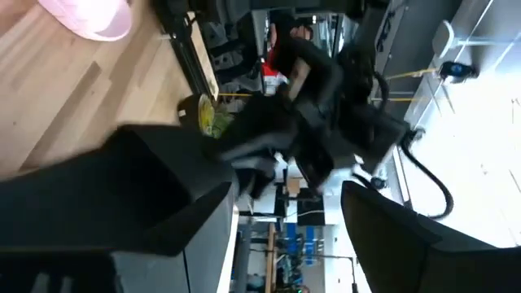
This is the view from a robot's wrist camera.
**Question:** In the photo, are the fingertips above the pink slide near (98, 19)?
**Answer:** no

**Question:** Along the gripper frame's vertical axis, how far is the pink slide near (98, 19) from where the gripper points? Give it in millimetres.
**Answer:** 91 millimetres up

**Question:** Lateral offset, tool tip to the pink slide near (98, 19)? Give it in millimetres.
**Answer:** 218 millimetres left

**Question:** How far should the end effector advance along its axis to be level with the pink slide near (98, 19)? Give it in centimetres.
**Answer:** 26.2 centimetres

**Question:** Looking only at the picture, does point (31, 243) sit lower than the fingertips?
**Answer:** yes

